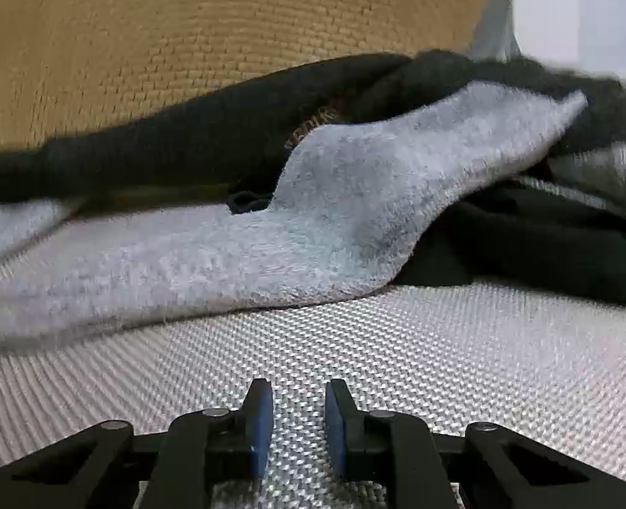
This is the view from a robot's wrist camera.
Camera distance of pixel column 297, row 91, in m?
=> Approximately 0.398 meters.
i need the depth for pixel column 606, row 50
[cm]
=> Close to 69.4 centimeters.
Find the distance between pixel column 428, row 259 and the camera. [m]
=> Approximately 0.264 meters.
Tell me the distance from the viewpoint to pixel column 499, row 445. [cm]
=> I'd estimate 8.3 centimeters.
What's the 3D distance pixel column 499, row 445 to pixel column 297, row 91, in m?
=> ~0.366 meters
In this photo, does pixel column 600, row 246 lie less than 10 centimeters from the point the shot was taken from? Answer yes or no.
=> no
